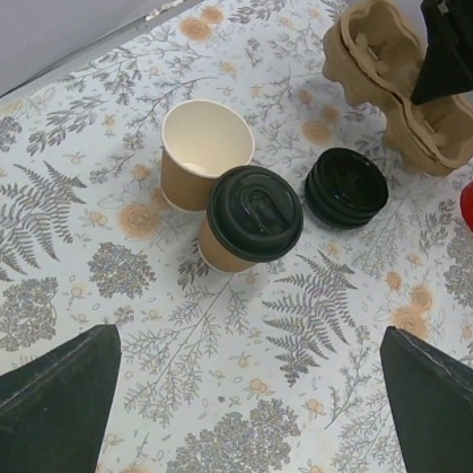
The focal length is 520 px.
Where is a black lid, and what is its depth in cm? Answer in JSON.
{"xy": [255, 213], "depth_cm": 43.8}
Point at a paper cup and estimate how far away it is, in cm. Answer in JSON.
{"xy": [208, 139], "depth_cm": 48.7}
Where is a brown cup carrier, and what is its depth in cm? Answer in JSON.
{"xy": [372, 45], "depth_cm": 60.1}
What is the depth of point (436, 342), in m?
0.577
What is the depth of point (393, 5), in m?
0.572
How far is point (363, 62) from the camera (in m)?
0.557
